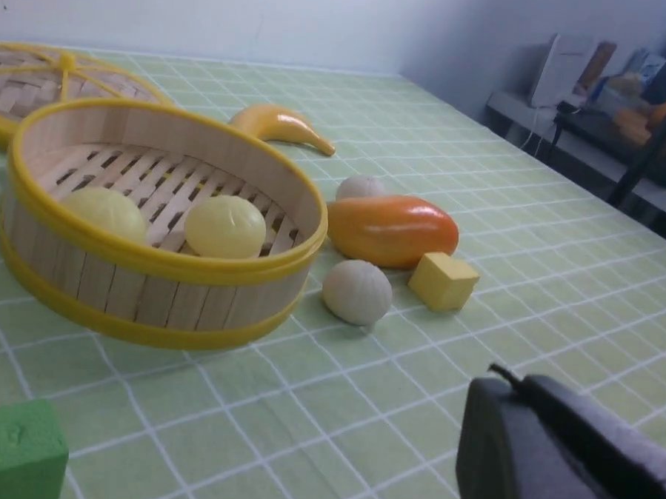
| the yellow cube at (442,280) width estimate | 5.0 cm |
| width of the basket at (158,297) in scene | 19.4 cm |
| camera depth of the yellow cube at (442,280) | 52.9 cm |
